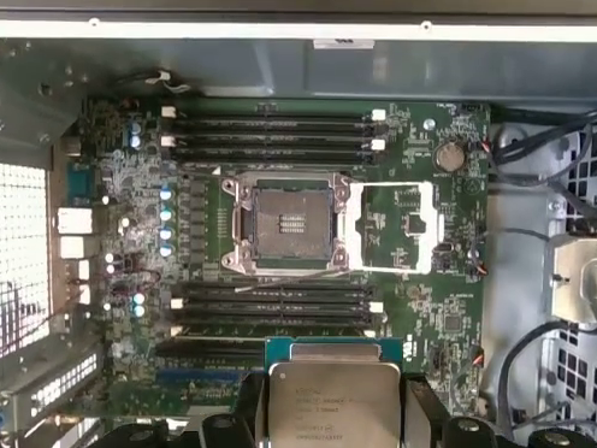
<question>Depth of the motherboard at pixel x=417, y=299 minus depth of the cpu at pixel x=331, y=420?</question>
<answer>20.5 cm</answer>
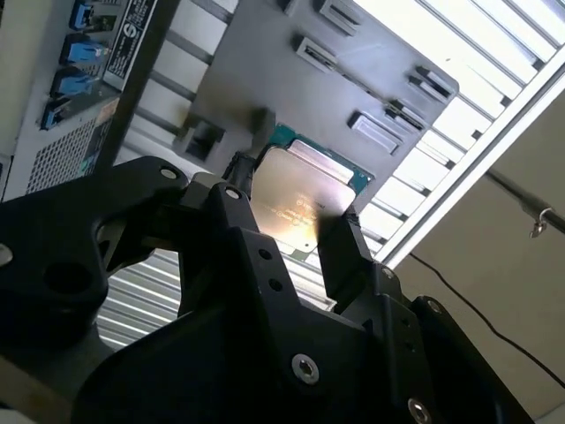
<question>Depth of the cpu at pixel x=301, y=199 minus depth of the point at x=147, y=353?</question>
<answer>8.3 cm</answer>
